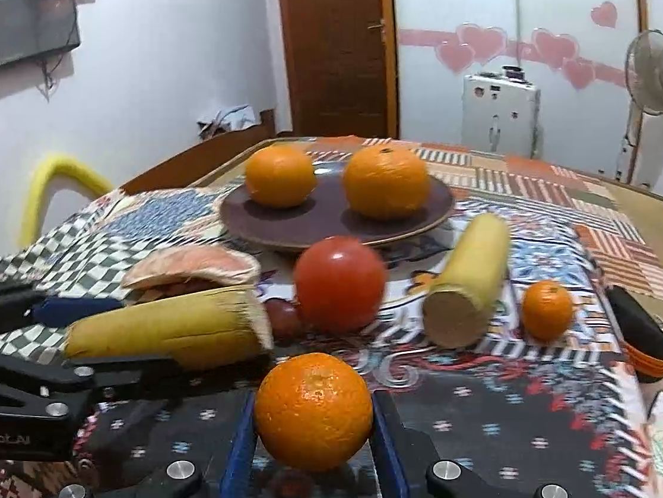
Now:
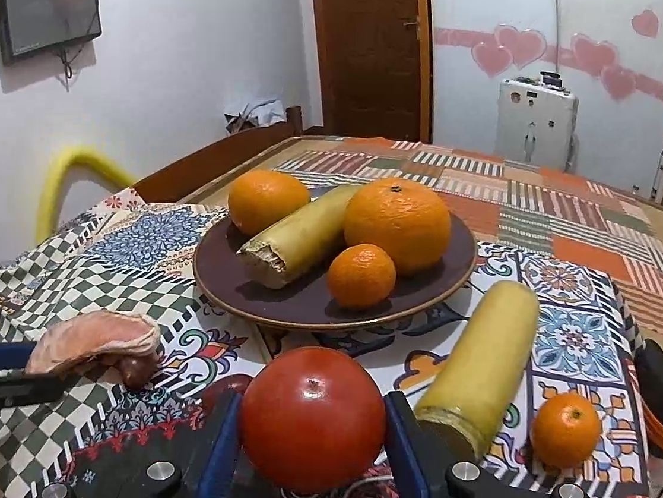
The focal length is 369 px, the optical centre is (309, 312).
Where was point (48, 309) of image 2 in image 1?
[74, 274]
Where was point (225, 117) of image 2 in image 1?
[198, 125]
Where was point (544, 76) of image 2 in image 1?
[507, 70]
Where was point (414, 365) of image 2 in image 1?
[417, 279]
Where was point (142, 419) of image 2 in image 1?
hidden
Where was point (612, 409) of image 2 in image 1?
[584, 305]
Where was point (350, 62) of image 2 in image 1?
[317, 66]
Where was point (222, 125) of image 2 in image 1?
[195, 133]
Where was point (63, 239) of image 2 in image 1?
[72, 226]
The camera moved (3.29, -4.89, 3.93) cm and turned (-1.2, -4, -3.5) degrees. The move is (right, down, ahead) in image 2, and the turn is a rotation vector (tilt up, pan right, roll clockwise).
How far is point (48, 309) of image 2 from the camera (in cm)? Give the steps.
In image 1: (74, 274)
Lens distortion: too large to triangulate
Estimated depth ≈ 25.8 cm
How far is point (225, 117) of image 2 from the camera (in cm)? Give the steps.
In image 1: (198, 125)
Lens distortion: too large to triangulate
Estimated depth ≈ 182.2 cm
